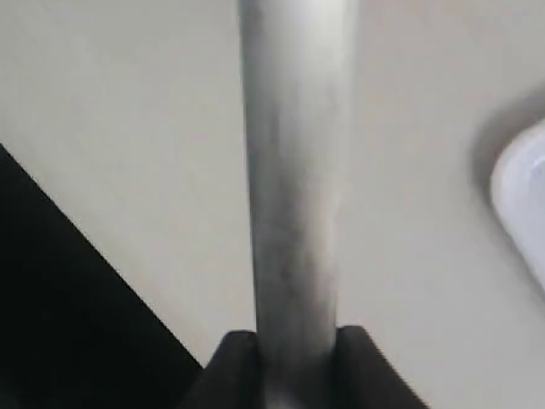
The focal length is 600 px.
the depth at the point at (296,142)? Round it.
9 cm
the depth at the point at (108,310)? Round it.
33 cm
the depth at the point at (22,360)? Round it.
33 cm
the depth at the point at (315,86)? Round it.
8 cm
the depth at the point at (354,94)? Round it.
30 cm
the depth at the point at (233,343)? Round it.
11 cm
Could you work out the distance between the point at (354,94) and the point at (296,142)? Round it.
22 cm
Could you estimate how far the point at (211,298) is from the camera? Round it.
32 cm
